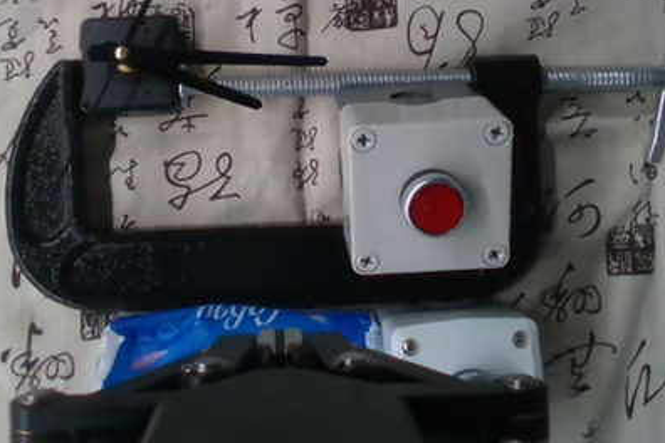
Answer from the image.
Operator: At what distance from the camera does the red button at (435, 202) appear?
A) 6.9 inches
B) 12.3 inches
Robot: B) 12.3 inches
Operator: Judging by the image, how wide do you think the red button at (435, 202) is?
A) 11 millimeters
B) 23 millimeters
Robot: B) 23 millimeters
